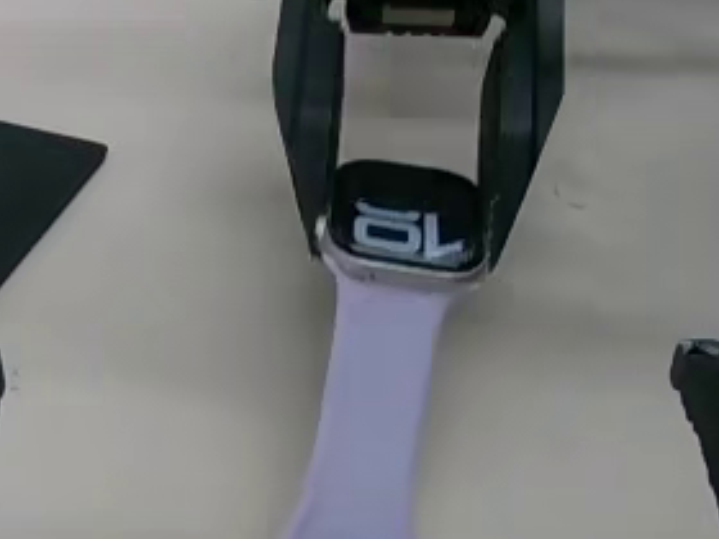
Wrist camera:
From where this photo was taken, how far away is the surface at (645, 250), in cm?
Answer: From the lens, the surface at (645, 250) is about 27.8 cm away.
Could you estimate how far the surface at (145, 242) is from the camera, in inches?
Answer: The camera is separated from the surface at (145, 242) by 11.6 in.
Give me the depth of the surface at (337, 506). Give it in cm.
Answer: The surface at (337, 506) is at a depth of 22.4 cm.
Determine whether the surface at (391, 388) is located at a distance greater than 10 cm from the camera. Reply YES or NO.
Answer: YES
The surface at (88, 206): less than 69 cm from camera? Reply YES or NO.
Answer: YES
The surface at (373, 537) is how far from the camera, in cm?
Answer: Relative to the camera, the surface at (373, 537) sits at a depth of 22.0 cm.
